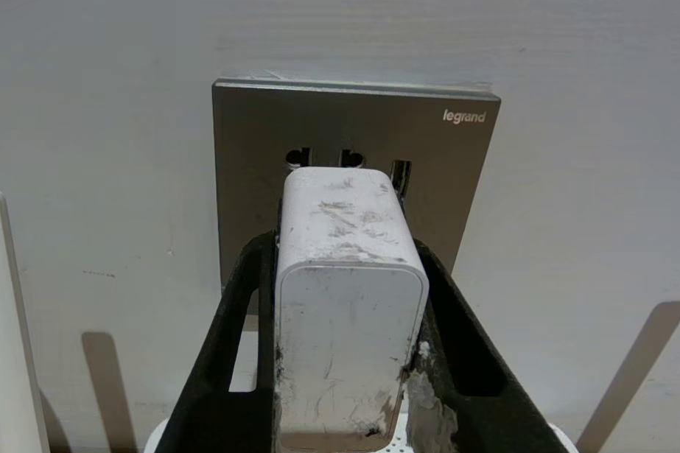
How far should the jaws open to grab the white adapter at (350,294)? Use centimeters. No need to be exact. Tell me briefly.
Best guess: 3 cm.
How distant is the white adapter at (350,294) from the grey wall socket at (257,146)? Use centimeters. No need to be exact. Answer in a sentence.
It comes to 7 cm.
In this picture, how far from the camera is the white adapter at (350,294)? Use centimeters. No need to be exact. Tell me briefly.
Close to 10 cm.
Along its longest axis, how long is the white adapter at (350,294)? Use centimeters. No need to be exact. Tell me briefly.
About 7 cm.
